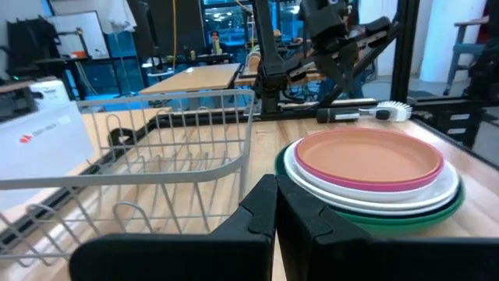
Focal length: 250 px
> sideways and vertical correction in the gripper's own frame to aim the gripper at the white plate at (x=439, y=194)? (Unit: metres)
0.197 metres to the right, 0.093 metres down
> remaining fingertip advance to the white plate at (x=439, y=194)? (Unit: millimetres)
145 millimetres
